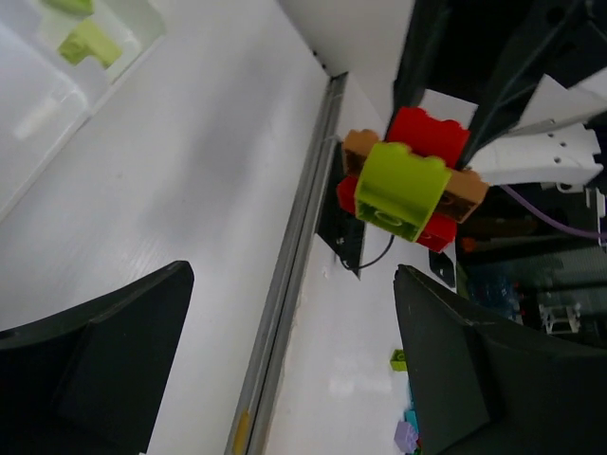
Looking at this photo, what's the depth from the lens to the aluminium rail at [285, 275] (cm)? 44.9 centimeters.
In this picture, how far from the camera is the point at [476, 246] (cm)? 430.6 centimeters.
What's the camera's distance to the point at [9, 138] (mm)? 244 millimeters.
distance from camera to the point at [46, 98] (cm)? 26.9 centimeters.
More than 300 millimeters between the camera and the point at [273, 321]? Yep.
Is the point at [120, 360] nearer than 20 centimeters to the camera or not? Yep.
